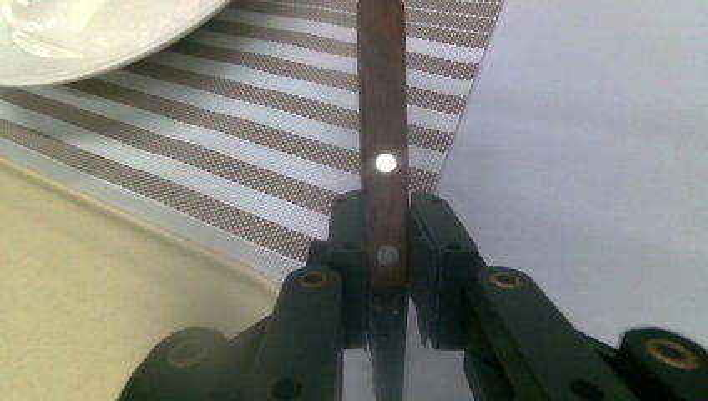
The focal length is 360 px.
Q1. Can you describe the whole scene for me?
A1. Two black gripper jaws hold a utensil with a brown, riveted wooden handle and a metal lower part. Beneath it is a brown-and-white striped placemat with a white dish at the upper left. A cream-coloured item with a rounded corner sits at the lower left, and a plain whitish surface fills the right side.

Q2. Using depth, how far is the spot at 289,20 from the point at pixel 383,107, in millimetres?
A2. 155 millimeters

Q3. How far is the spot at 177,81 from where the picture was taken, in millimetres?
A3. 206 millimeters

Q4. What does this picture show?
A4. A dark gripper is holding a metal utensil by its brown wooden handle above a table with a striped placemat.

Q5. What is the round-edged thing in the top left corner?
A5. Part of a white dish

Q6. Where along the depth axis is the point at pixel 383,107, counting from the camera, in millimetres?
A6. 93 millimeters

